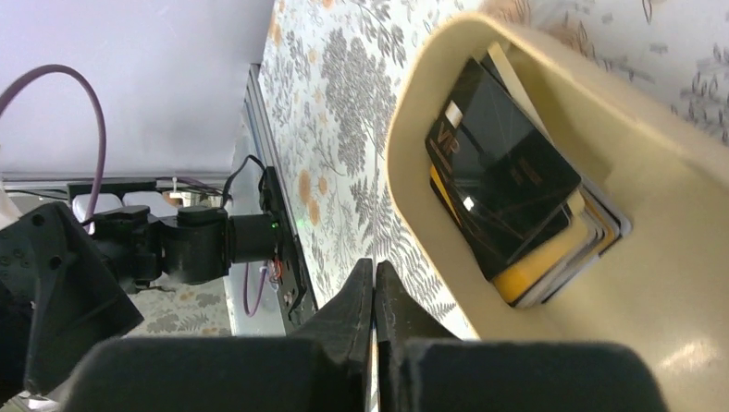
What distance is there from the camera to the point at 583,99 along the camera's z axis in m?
0.156

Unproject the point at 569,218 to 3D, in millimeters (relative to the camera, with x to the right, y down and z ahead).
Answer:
(77, 5, 147)

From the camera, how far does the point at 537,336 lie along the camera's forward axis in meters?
0.166

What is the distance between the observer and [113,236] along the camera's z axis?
1.338 feet

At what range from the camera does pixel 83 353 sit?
0.246m

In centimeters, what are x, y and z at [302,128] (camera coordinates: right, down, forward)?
(-6.9, -8.7, 45.7)

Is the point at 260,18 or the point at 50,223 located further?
the point at 260,18

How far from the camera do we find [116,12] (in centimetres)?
54.1

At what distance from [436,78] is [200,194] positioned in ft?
2.448

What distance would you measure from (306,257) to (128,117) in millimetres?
433

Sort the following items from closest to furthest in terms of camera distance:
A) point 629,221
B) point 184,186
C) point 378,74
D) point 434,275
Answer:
point 629,221 → point 434,275 → point 378,74 → point 184,186

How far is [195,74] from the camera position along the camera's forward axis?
64.7cm

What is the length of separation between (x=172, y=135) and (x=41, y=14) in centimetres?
24.7

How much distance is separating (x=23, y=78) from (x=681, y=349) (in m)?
0.468

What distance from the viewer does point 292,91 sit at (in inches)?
19.16

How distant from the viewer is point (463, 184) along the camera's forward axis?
0.196 metres

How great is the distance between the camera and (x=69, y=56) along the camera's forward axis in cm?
56.9

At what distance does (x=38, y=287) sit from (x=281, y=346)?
0.953 feet

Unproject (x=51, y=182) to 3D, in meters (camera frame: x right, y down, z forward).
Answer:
(-0.553, -0.042, 0.721)

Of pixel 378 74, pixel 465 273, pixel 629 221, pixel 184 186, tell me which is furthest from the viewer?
pixel 184 186

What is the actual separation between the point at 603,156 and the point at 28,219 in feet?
1.084

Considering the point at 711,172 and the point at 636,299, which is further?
the point at 636,299

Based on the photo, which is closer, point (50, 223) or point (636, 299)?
point (636, 299)
